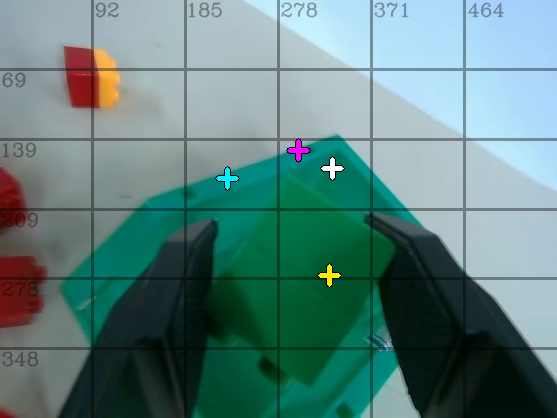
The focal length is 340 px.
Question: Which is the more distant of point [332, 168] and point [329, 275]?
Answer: Point [332, 168] is deeper.

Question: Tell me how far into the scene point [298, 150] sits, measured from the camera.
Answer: I'd estimate 23.2 cm.

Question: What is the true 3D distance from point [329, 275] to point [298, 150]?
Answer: Just about 16.0 cm.

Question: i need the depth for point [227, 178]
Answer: About 19.5 cm.

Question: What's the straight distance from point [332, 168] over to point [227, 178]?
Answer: Just about 9.3 cm.

